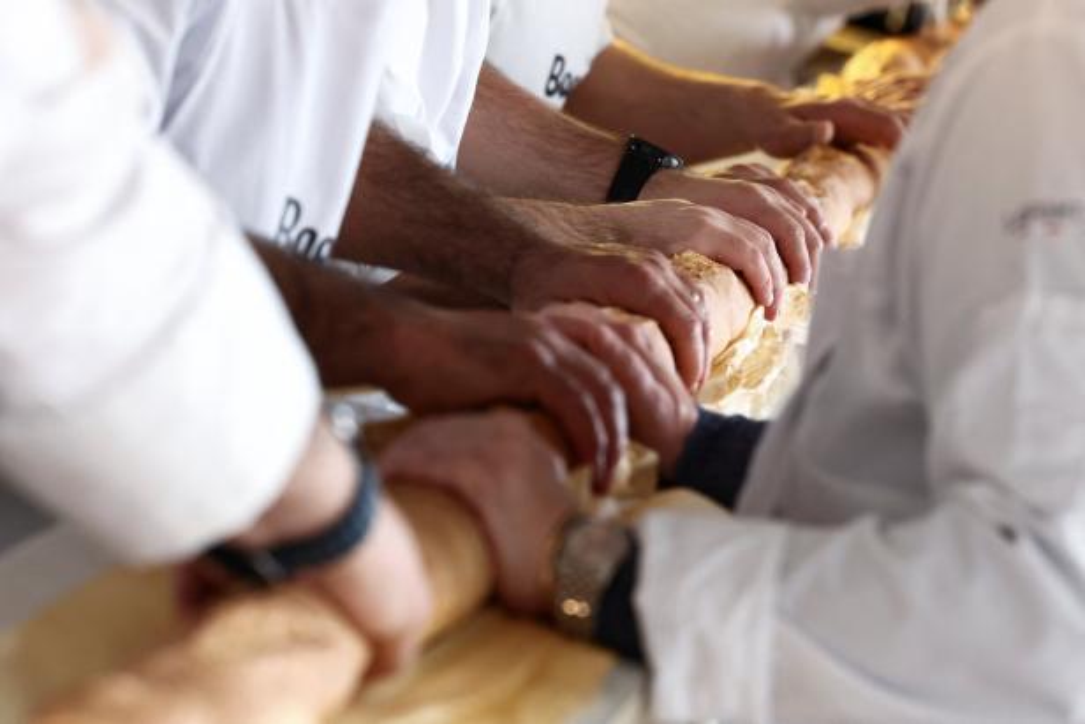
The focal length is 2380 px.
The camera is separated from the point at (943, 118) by 112.9 centimetres.
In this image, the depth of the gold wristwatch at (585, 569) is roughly 113.8 centimetres.
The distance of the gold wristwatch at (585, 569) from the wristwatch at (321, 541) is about 16.3 centimetres.
